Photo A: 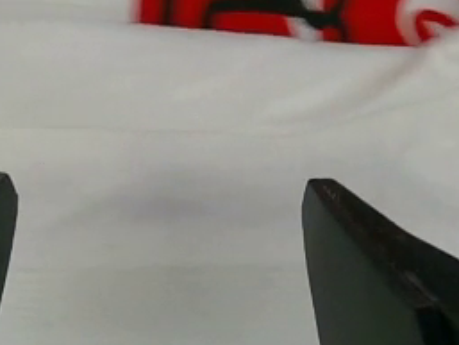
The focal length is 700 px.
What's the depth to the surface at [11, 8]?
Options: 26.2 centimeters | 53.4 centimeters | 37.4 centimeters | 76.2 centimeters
26.2 centimeters
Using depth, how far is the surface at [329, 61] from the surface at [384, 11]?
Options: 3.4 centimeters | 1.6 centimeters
3.4 centimeters
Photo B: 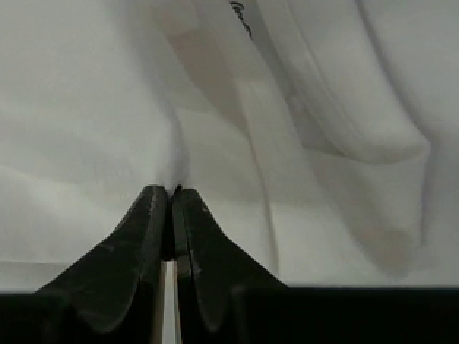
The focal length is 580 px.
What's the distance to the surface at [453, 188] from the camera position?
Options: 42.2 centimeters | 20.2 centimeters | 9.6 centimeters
20.2 centimeters
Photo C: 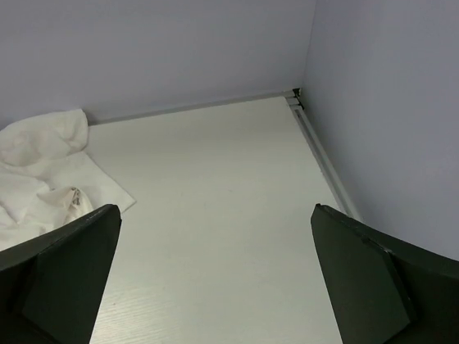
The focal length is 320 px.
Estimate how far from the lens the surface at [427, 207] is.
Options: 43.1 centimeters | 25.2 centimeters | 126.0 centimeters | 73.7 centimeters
43.1 centimeters
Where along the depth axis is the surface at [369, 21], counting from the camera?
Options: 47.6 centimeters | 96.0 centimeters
47.6 centimeters
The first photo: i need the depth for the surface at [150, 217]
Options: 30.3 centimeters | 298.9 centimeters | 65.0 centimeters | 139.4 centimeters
30.3 centimeters
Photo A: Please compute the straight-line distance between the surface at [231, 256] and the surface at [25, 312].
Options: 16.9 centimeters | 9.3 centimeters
9.3 centimeters
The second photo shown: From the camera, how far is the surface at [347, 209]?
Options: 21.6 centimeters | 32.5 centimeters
21.6 centimeters
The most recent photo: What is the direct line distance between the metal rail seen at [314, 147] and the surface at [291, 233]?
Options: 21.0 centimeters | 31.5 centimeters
21.0 centimeters
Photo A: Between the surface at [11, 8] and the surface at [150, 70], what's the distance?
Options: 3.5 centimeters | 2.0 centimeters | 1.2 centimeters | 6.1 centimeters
6.1 centimeters
